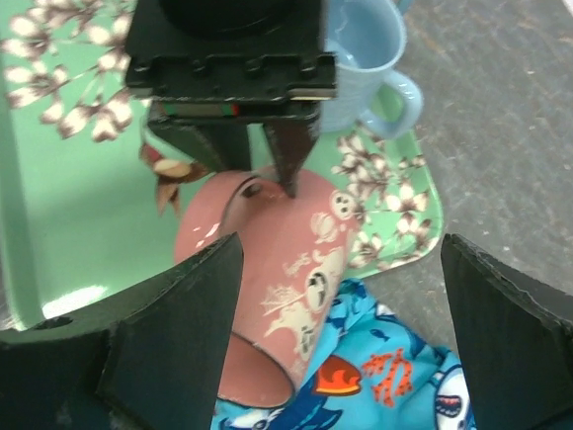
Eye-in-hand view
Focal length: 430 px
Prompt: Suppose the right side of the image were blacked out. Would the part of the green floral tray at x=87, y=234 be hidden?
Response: no

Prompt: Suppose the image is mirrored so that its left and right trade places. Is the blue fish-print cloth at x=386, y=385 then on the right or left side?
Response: left

